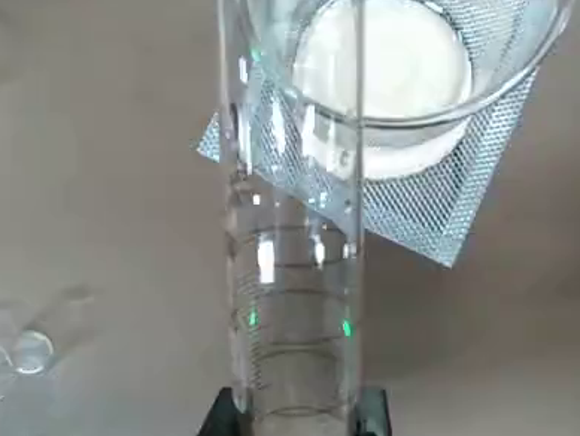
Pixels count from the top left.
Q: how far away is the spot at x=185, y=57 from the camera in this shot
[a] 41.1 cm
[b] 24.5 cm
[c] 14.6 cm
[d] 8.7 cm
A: a
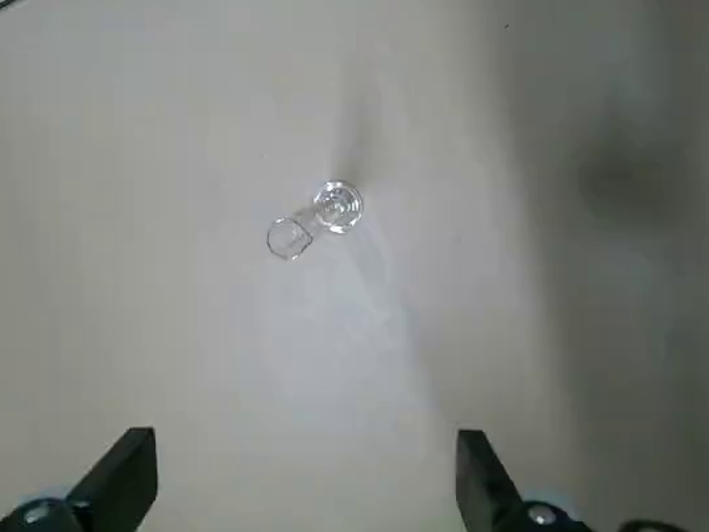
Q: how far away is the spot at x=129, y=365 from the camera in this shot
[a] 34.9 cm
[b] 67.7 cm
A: b
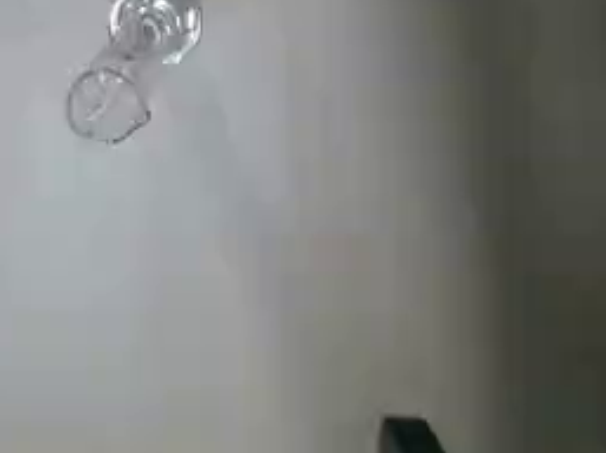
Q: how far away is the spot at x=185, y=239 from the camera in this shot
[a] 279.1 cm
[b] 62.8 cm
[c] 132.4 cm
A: b
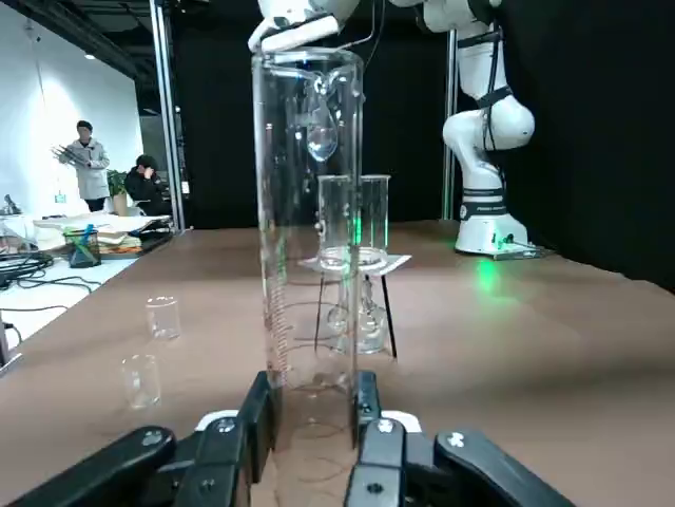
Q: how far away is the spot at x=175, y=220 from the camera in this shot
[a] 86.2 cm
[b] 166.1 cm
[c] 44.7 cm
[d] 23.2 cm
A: b
